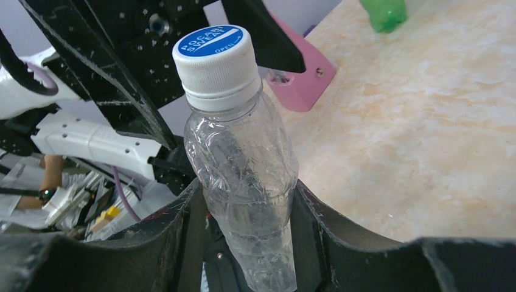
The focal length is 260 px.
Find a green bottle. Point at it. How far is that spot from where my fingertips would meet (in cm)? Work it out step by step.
Where the fingertips would meet: at (251, 184), depth ≈ 14.9 cm
Green bottle: at (395, 13), depth ≈ 45.1 cm
Ahead = object depth − fingertip depth = 45.1 − 14.9 = 30.2 cm
Right of the fingertips ≈ 24.1 cm
Down from the fingertips ≈ -25.3 cm
Total distance = √(ahead² + right² + down²) = √(30.2² + 24.1² + (-25.3)²) = 46.2 cm
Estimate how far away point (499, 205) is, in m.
0.24
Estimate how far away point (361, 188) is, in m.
0.34
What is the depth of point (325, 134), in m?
0.43
